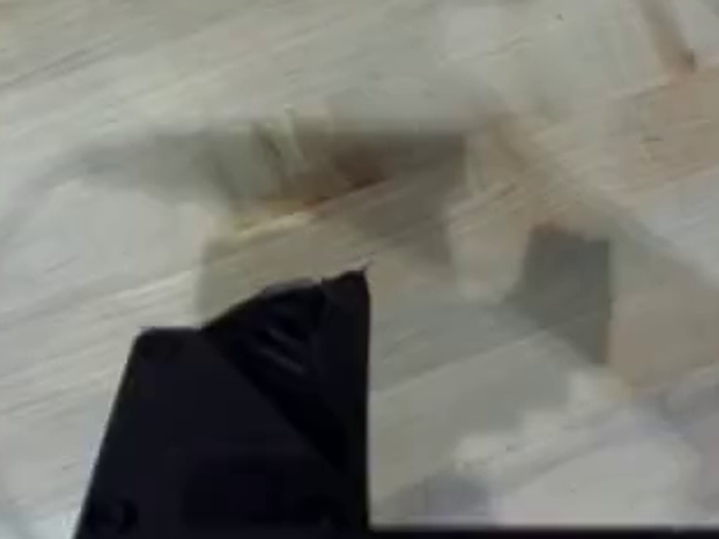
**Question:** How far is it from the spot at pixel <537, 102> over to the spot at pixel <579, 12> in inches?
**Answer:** 1.9 inches.

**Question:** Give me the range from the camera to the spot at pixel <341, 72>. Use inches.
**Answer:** 15.2 inches.

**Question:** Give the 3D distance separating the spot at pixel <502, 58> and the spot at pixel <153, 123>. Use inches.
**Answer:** 6.5 inches.

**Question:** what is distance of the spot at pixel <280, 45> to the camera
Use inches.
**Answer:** 15.0 inches.

